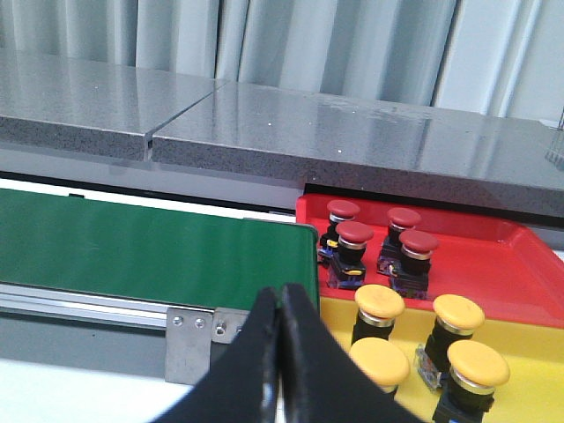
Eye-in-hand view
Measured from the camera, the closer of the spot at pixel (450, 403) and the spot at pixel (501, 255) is the spot at pixel (450, 403).
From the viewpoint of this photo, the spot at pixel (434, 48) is 115.8 cm away.
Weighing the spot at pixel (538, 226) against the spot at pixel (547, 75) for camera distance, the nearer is the spot at pixel (538, 226).
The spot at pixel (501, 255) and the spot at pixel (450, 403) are 35.5 cm apart.
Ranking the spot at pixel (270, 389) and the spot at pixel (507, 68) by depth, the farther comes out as the spot at pixel (507, 68).
